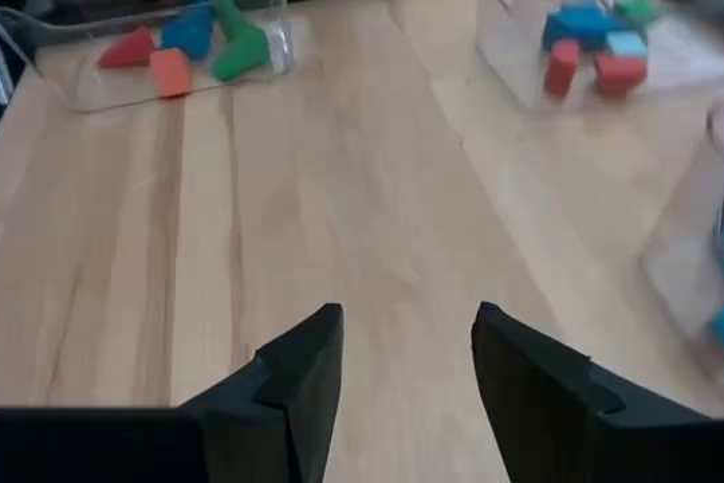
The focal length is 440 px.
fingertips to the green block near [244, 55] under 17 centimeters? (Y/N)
N
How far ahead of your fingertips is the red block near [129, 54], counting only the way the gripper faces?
35.1 centimeters
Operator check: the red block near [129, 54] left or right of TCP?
left
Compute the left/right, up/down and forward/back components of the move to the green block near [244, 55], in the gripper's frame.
13.9 centimeters to the left, then 8.0 centimeters up, then 38.1 centimeters forward
